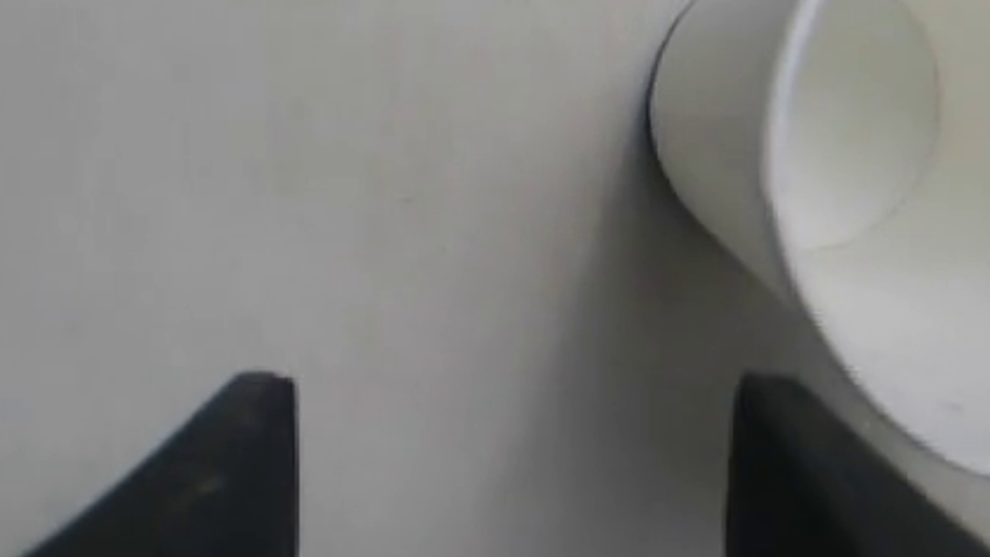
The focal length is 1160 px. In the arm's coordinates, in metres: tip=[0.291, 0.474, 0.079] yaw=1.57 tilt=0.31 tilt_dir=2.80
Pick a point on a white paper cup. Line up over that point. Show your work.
White paper cup: at (979, 123)
Where the gripper would land: (462, 292)
Offset right in the picture ≈ 0.088 m
Offset up in the picture ≈ 0.032 m
Picture right, in the arm's axes = (cos(yaw), sin(yaw)) = (cos(1.57), sin(1.57)) = (0.001, 1.000)
Picture up, in the arm's axes = (-sin(yaw), cos(yaw)) = (-1.000, 0.001)
Move = offset right · picture right + offset up · picture up = 0.088 · (0.001, 1.000) + 0.032 · (-1.000, 0.001) = (-0.032, 0.088) m
Goal = tip + move = (0.291, 0.474) + (-0.032, 0.088) = (0.259, 0.562) m
Length of the move = √((-0.032)² + 0.088²) = 0.094 m
Lined up already (within 0.02 m)? 0.094 ≥ 0.02, so no
